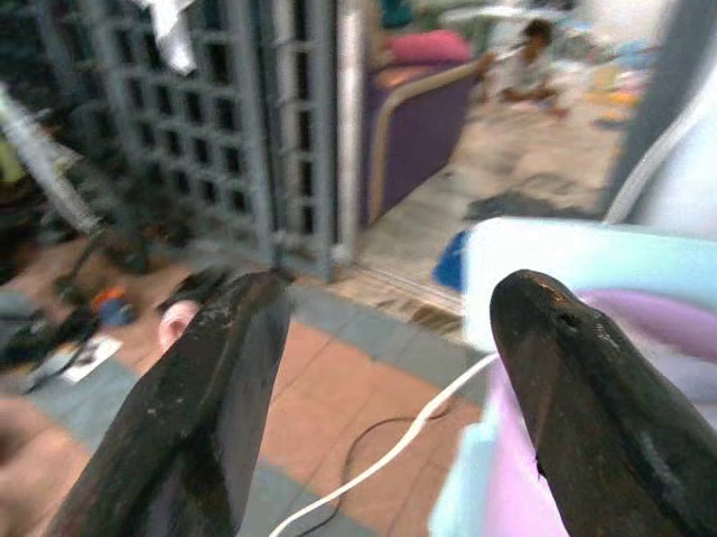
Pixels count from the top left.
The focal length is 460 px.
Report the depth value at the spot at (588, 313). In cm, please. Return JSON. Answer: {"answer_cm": 7.7}
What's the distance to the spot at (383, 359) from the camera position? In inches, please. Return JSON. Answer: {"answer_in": 44.3}
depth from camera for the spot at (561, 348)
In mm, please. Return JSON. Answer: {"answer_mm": 74}
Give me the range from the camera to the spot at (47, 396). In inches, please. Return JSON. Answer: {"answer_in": 40.2}
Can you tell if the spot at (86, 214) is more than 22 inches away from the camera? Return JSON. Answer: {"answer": true}
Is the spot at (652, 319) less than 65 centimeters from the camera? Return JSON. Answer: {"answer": true}
